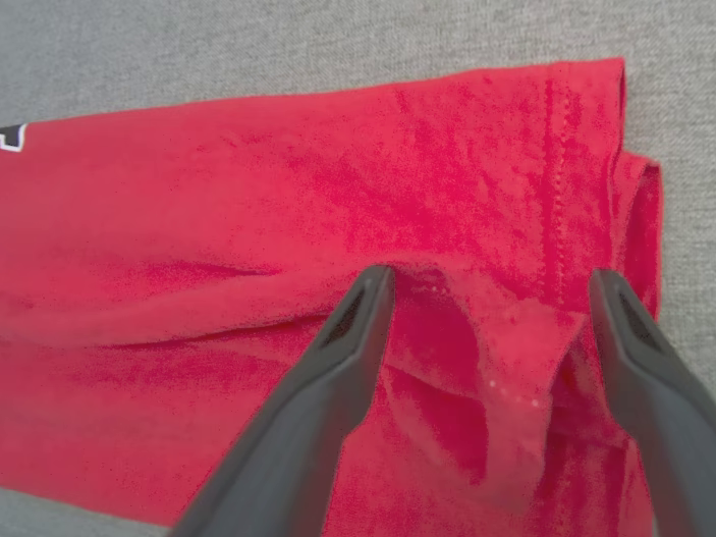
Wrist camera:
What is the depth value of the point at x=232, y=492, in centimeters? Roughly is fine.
7 cm
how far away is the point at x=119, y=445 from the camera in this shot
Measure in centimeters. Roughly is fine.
19 cm
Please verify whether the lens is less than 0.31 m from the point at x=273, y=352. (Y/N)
Y
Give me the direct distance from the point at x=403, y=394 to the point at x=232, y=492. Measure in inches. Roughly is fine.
3 in
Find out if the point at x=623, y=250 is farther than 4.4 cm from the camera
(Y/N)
Y
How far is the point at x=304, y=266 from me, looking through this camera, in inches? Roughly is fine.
6 in
